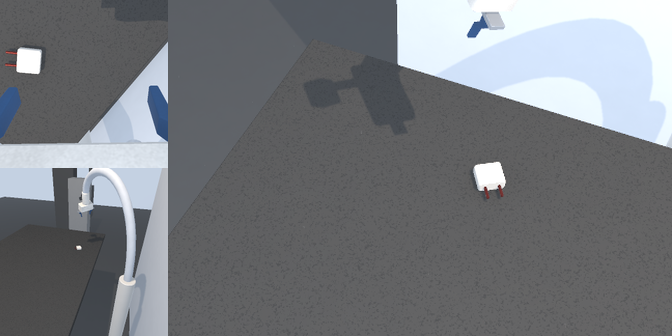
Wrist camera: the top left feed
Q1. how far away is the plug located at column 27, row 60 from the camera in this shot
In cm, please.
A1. 32.3 cm

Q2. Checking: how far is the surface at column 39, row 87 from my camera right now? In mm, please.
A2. 357 mm

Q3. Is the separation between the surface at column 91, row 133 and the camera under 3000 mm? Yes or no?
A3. Yes

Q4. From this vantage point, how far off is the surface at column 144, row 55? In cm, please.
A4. 35.3 cm

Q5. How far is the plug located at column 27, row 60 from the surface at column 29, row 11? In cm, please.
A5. 7.3 cm

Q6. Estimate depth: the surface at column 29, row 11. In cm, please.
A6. 31.9 cm

